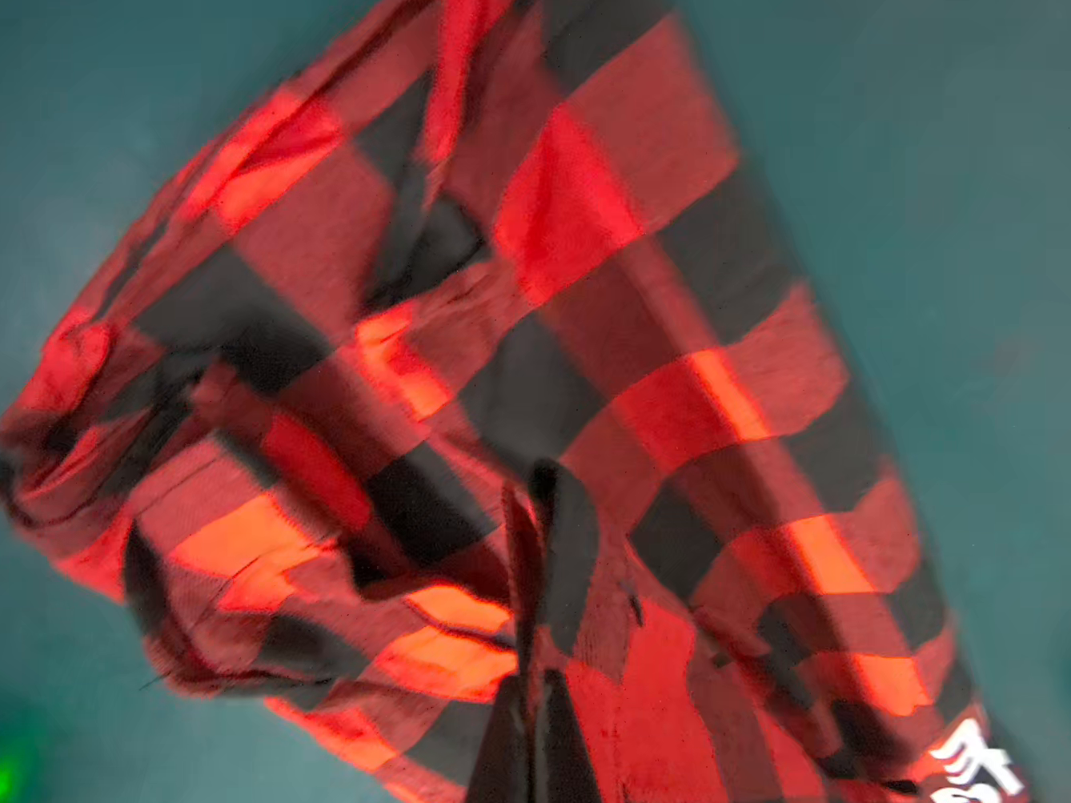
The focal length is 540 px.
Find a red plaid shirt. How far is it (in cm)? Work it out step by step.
Position in the image: (440, 423)
Endpoints: (208, 693), (849, 374)
Apparent span = √((849 − 208)² + (693 − 374)²) = 716 px
True span ≈ 22.2 cm
Depth = focal length × true span ÷ apparent span = 540 × 22.2 ÷ 716 = 16.7 cm
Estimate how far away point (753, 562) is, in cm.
20.9
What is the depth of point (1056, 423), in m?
0.217
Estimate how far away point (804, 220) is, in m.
0.171
